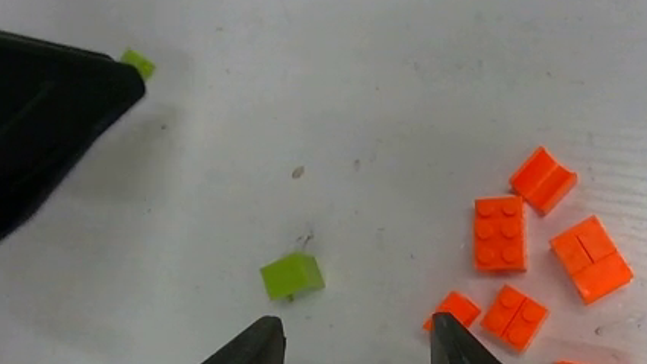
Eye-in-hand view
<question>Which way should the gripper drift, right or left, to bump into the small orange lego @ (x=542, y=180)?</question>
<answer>right</answer>
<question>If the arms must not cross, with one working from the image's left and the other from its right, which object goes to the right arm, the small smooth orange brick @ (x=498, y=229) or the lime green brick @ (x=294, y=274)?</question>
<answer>the small smooth orange brick</answer>
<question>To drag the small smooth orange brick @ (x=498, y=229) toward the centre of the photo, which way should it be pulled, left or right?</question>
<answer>left</answer>
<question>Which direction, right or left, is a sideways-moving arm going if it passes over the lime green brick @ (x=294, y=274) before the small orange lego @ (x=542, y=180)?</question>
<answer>right</answer>
